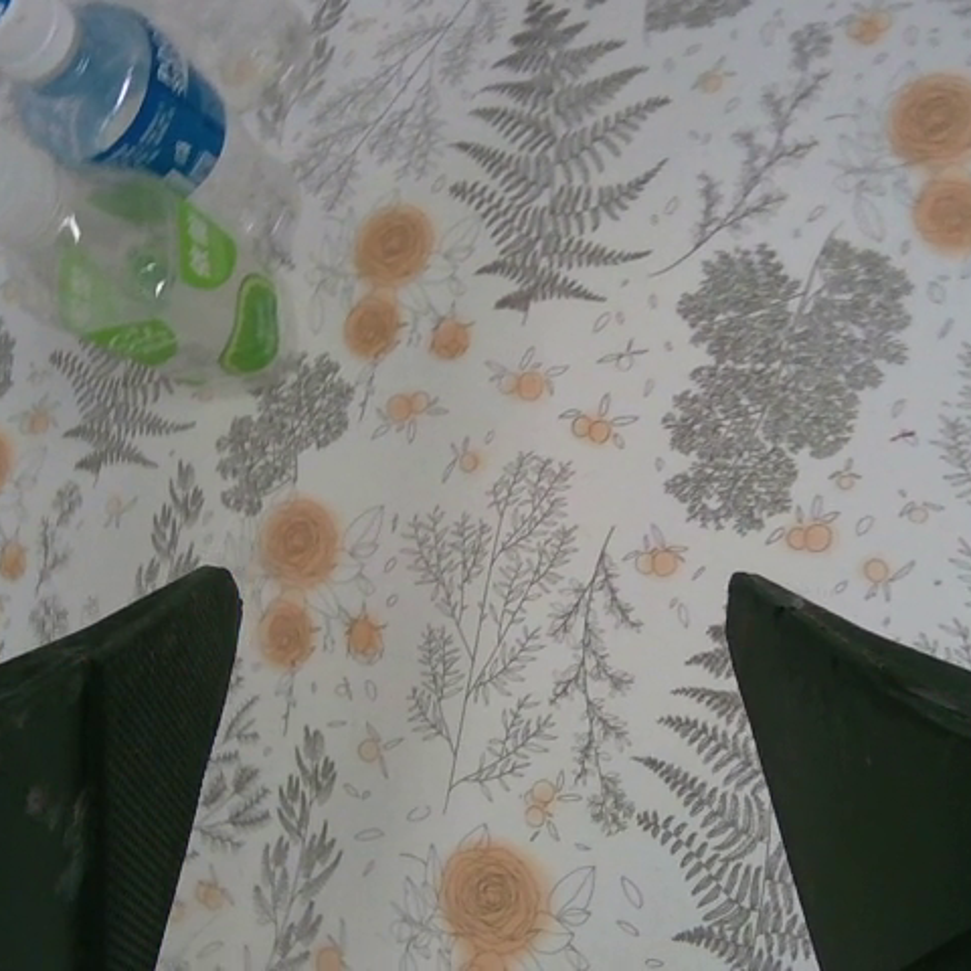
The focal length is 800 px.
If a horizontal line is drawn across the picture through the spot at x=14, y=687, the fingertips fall above it.
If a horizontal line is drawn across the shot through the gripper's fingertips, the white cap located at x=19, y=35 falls above it.
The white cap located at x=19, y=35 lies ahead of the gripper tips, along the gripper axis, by 18.7 cm.
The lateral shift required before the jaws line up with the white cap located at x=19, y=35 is 14.8 cm to the left.
